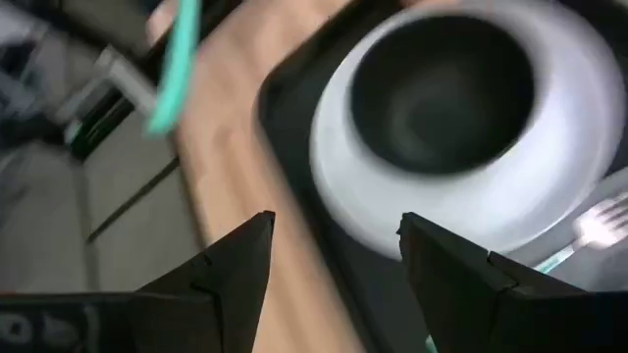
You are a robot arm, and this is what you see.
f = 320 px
How far should the hand move laterally to line up with the fork at (599, 225)?
A) left: 0.209 m B) right: 0.209 m

B)

How far away does the fork at (599, 225) sit from the point where this was shot?
A) 0.436 m B) 0.241 m

B)

